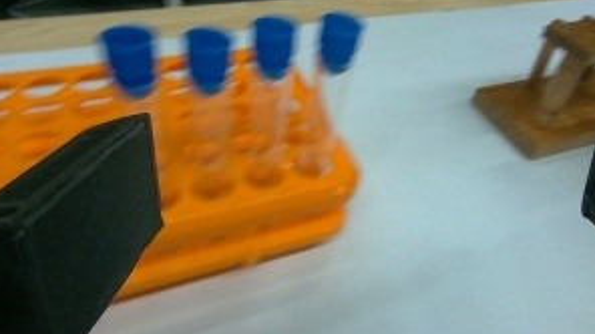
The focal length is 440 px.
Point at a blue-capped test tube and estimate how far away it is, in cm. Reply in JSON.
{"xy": [342, 25], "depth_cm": 15.8}
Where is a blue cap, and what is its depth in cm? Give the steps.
Position in the image: (127, 39)
Edges: (127, 25), (127, 93)
Size in the image = 93 - 25 = 68 px
Physical size ≈ 2.1 cm
Depth = focal length · physical size / size in the image = 440 · 2.1 / 68 = 13.6 cm
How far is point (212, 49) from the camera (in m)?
0.139
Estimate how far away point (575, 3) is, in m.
0.541
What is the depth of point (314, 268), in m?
0.214
